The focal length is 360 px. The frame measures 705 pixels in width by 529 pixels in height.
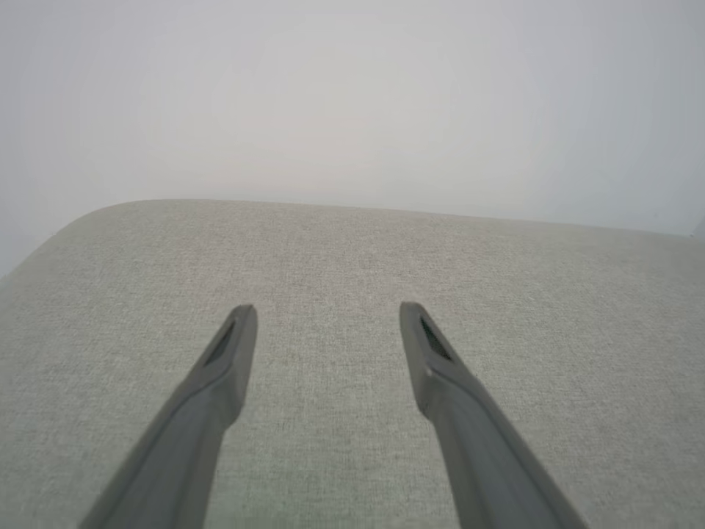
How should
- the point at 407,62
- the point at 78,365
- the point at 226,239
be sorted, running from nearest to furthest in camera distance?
the point at 78,365, the point at 226,239, the point at 407,62

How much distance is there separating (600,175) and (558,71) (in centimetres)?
20.2

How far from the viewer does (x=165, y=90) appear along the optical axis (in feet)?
1.47

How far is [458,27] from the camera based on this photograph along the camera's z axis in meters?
0.43

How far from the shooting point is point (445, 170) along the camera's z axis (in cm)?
55.7

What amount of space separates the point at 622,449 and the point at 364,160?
0.45m

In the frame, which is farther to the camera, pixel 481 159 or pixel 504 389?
pixel 481 159

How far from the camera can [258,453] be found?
17.6 centimetres

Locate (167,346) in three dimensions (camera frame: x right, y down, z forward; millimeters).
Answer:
(-120, 53, 219)

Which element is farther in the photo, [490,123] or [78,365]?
[490,123]

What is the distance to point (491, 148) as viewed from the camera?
542mm

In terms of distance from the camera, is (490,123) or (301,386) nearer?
(301,386)

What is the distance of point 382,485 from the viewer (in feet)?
0.57

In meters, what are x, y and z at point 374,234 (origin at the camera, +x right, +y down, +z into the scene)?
(0.018, -0.029, 0.337)

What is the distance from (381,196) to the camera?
573 mm

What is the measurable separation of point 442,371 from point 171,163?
1.797 ft

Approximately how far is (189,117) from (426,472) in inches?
19.90

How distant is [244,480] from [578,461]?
0.17 metres

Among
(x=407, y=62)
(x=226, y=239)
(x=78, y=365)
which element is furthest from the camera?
(x=407, y=62)

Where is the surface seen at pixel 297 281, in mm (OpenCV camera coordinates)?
(-46, 13, 276)

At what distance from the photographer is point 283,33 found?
0.42 metres

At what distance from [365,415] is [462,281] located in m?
0.14

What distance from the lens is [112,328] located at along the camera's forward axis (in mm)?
227
